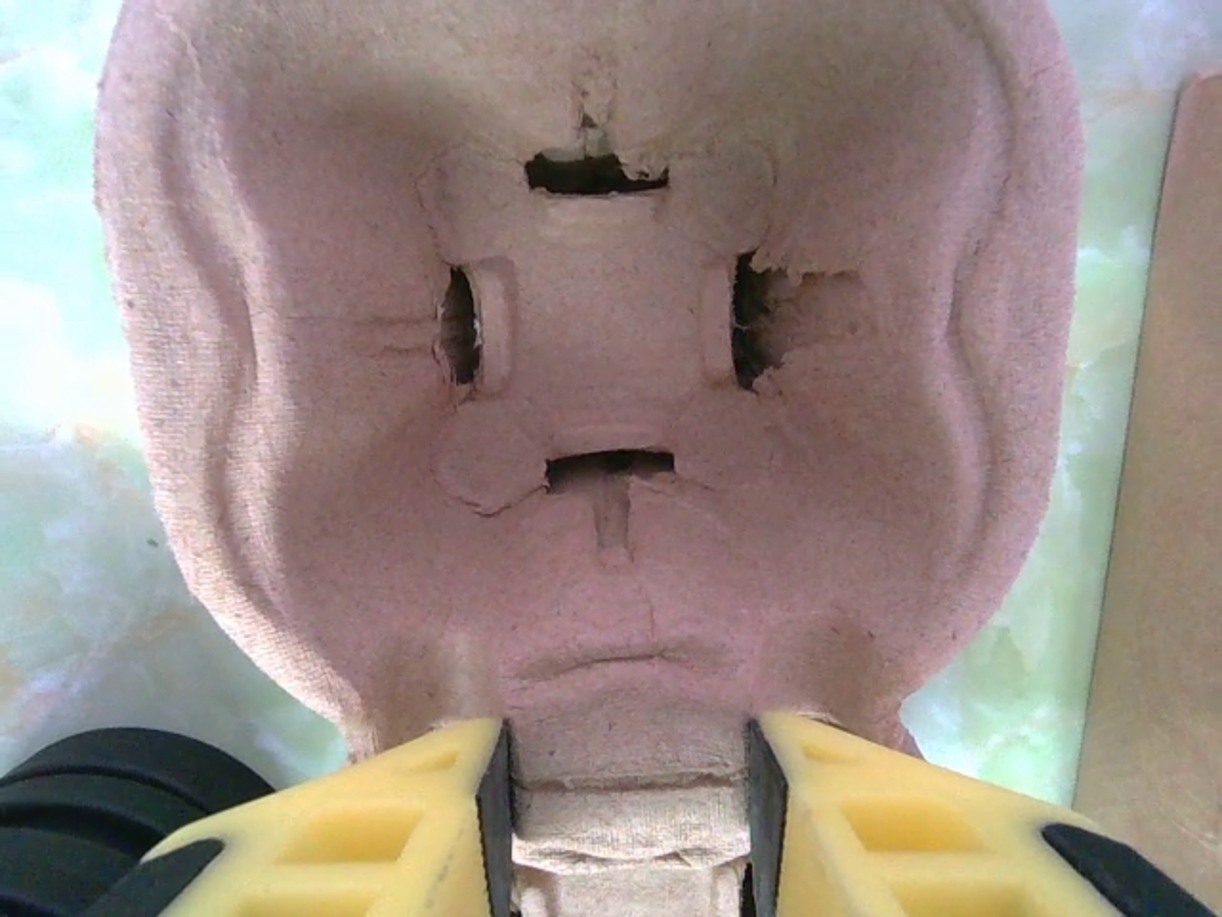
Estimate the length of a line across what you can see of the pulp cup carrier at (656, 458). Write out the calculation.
Physical size ≈ 10.3 cm
Endpoints: (147, 458), (1054, 458)
Size in the image = 1054 − 147 = 907 px
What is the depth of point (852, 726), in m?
0.093
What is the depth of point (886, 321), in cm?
9.3
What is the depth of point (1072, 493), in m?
0.177
